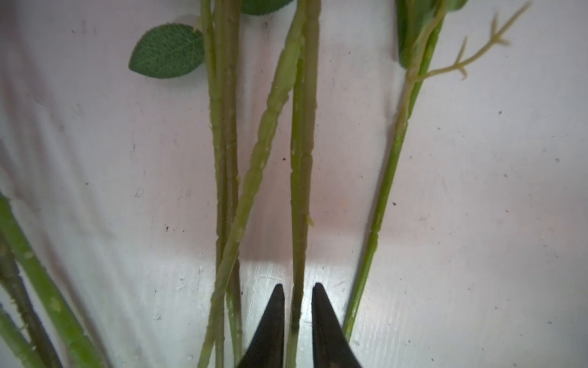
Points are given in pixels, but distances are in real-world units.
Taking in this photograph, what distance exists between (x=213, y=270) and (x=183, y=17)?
0.387ft

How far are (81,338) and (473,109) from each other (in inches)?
9.10

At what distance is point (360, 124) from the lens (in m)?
0.106

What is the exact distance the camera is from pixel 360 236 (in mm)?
114

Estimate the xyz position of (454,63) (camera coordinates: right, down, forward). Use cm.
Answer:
(8.1, -5.6, 10.5)

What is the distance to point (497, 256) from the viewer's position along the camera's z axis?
0.393 ft

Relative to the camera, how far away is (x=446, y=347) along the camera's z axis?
0.412ft

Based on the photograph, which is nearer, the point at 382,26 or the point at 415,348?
the point at 382,26

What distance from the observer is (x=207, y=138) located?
10.3cm

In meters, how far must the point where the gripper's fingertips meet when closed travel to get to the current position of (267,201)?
0.045

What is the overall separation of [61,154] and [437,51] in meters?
0.192

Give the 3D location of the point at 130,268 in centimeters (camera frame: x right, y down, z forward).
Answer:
(-8.7, 4.3, 10.8)

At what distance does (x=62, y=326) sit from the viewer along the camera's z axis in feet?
0.330

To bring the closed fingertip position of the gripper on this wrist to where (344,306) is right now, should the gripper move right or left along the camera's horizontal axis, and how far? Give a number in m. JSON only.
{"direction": "right", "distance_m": 0.028}

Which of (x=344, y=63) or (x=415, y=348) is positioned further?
(x=415, y=348)

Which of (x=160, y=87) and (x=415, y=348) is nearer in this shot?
(x=160, y=87)

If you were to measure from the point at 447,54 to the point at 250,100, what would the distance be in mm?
102

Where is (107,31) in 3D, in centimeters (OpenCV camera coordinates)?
(-8.7, -6.5, 9.5)

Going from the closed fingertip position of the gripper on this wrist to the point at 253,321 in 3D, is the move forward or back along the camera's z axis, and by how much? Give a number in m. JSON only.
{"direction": "forward", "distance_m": 0.021}

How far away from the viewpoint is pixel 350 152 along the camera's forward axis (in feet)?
0.353

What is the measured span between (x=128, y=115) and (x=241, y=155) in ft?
0.187

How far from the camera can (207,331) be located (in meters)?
0.115

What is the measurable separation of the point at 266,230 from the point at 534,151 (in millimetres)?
153

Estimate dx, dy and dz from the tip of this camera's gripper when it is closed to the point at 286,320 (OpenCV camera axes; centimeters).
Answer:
(-0.5, 2.5, 2.3)

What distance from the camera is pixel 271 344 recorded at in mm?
62
